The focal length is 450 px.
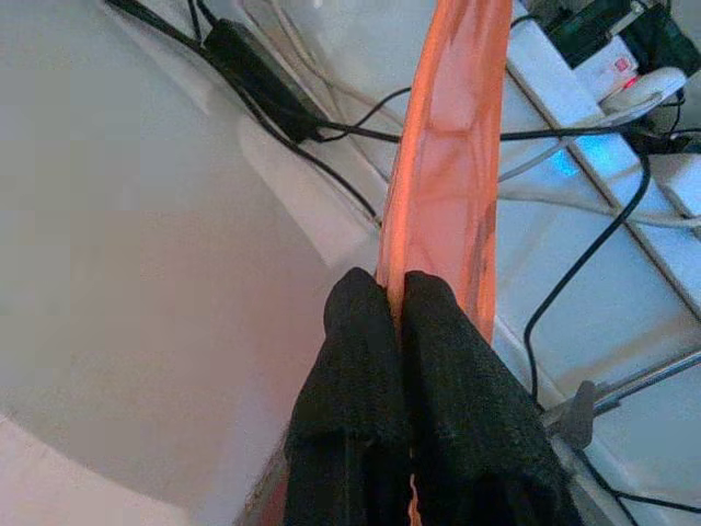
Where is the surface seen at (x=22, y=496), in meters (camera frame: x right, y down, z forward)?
(-0.085, 0.060, 0.114)

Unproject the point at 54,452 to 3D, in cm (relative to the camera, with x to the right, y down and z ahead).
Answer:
(-8.5, 5.3, 12.5)

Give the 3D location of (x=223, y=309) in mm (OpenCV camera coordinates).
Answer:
(-63, 22, 216)

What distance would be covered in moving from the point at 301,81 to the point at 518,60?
8.34 inches

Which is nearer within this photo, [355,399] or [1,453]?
[355,399]

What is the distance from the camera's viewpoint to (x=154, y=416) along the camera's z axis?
155 mm

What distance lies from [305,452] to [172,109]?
0.962 ft

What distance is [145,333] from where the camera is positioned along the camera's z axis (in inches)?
6.79

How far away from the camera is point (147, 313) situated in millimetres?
179

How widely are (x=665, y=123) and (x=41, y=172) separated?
556 millimetres

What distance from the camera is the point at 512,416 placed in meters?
0.060

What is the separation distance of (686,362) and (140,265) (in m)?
0.479

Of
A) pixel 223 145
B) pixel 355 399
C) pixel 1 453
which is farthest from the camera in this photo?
pixel 223 145

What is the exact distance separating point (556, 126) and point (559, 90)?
0.107 feet

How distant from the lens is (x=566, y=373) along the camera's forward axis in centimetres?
51.7

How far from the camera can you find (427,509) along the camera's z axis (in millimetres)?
64

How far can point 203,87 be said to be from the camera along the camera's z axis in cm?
35.6

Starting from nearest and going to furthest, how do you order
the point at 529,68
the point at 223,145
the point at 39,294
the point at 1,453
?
the point at 1,453 → the point at 39,294 → the point at 223,145 → the point at 529,68

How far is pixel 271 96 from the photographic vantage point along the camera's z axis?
1.364 ft

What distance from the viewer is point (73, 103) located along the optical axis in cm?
22.2

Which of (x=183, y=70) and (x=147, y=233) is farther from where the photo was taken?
(x=183, y=70)

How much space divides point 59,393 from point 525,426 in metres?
0.138

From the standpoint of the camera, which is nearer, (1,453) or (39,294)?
(1,453)
